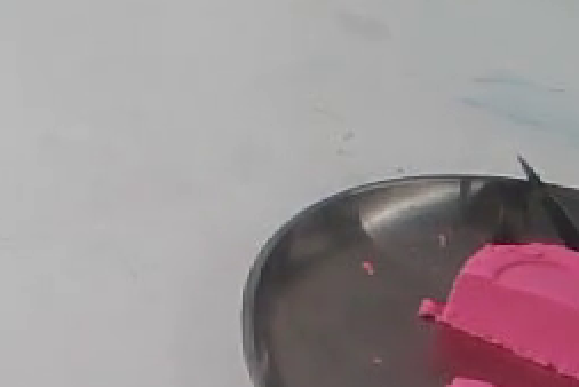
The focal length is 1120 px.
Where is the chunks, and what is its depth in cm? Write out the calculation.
Position in the image: (543, 312)
Edge pixels: (517, 358), (565, 249)
Span in the image = √((565 - 517)² + (358 - 249)²) = 119 px
Physical span ≈ 4.6 cm
Depth = focal length × physical span / span in the image = 1120 × 4.6 / 119 = 43.3 cm
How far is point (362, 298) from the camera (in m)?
0.43
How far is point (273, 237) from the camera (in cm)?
43.3
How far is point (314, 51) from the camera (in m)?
0.62
